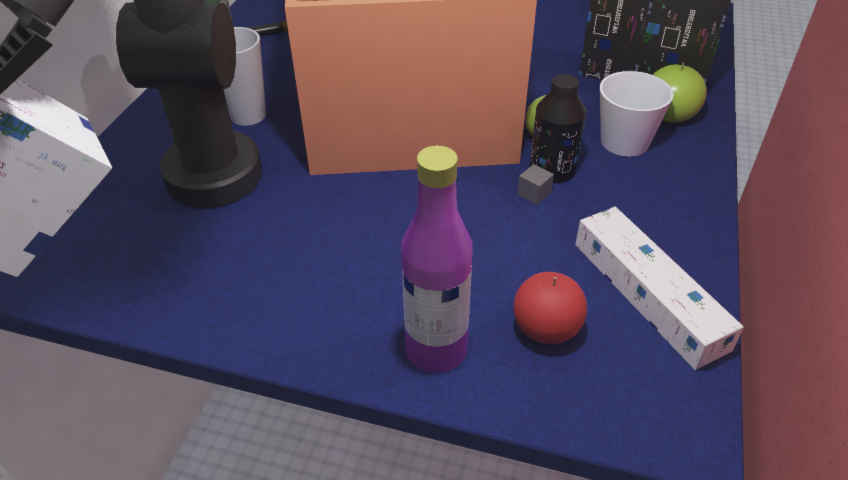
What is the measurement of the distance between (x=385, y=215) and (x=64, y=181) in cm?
44.3

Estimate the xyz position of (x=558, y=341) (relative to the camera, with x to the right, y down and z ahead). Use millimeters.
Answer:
(126, 95, 686)

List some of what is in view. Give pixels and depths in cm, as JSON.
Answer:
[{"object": "cup", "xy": [630, 123], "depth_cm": 87.6}, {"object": "bottle", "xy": [559, 129], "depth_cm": 82.8}]

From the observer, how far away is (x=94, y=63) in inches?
41.81

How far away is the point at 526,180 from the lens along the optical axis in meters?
0.846

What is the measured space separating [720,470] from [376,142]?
506mm

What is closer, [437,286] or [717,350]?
[437,286]

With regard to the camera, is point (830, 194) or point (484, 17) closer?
point (484, 17)

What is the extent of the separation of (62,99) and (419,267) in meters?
0.685

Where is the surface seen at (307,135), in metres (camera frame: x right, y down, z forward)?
(-0.137, -0.123, 0.858)

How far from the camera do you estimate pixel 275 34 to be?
1149mm

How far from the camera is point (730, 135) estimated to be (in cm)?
95.0

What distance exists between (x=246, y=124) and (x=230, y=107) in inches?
1.21

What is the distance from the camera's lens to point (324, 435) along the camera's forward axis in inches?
61.16

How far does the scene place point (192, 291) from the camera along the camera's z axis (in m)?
0.764

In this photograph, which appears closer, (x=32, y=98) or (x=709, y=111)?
(x=32, y=98)

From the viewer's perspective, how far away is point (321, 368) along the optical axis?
0.693 metres

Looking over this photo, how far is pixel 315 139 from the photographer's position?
863 mm
